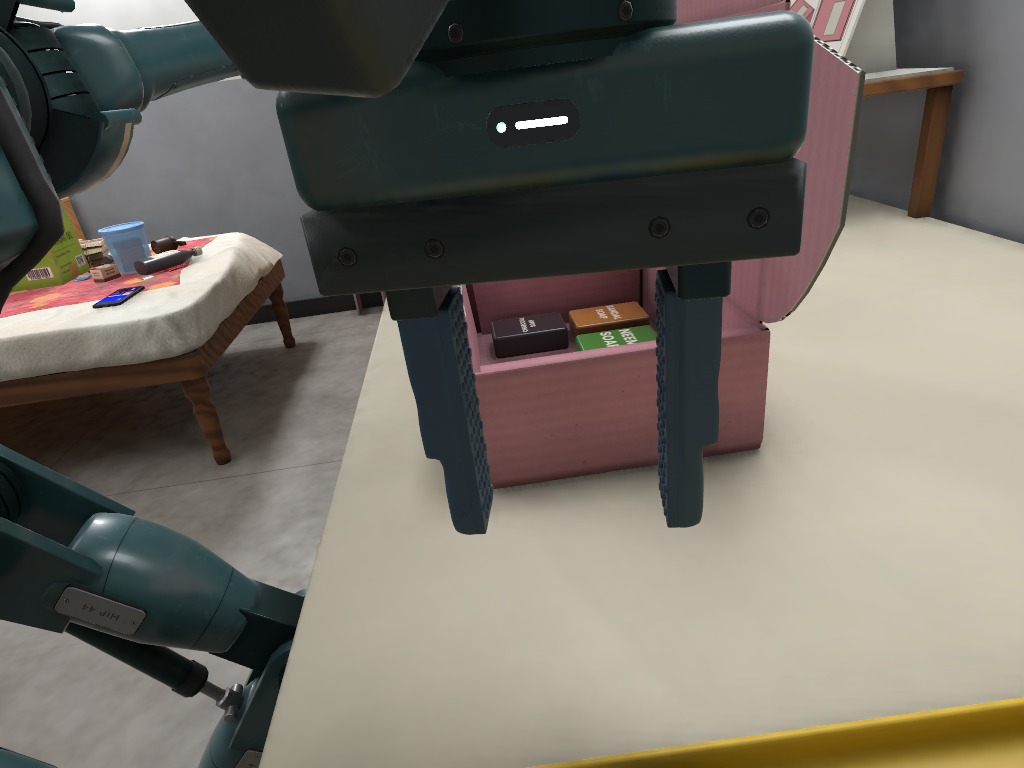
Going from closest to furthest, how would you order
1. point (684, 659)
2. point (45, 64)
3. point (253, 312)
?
point (684, 659), point (45, 64), point (253, 312)

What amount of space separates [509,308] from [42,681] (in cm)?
137.0

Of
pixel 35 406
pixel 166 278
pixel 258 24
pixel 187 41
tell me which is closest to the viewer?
pixel 258 24

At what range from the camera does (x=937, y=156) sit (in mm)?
733

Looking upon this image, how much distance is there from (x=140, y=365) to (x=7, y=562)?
134.5cm

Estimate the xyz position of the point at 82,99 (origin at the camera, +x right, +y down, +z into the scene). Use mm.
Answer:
(-379, -251, 560)

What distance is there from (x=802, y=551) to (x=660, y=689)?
10.4 cm

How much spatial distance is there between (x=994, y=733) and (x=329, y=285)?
248 mm

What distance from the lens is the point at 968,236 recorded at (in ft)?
2.23

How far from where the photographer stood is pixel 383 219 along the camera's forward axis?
14.3cm

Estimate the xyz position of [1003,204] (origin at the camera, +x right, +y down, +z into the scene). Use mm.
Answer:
(522, -191, 673)

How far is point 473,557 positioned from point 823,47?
0.904 ft

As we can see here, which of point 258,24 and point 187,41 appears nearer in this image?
point 258,24

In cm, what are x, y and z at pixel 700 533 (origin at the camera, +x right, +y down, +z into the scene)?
(9.4, 7.4, 31.6)

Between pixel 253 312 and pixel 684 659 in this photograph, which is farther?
pixel 253 312

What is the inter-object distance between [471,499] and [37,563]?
0.61m

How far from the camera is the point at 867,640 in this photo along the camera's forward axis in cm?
25.0

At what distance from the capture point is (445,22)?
119mm

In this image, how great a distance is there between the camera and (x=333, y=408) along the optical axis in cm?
225.1

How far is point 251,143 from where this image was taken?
2.86 metres

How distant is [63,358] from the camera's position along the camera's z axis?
68.06 inches

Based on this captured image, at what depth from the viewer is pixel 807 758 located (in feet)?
0.67

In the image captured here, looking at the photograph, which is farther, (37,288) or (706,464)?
(37,288)
